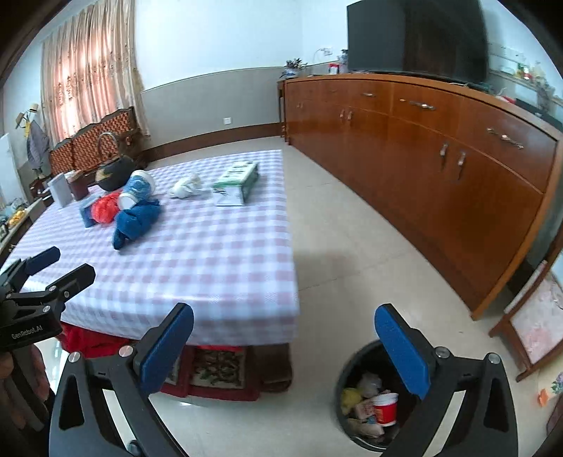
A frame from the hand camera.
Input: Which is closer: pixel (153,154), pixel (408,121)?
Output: Pixel (408,121)
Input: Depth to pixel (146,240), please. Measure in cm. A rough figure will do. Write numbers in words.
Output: Twenty-nine centimetres
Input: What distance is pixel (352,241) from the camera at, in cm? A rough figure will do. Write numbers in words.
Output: Ninety-six centimetres
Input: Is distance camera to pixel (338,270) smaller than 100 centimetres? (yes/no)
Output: Yes
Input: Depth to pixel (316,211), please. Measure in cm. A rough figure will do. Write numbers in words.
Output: One hundred sixteen centimetres
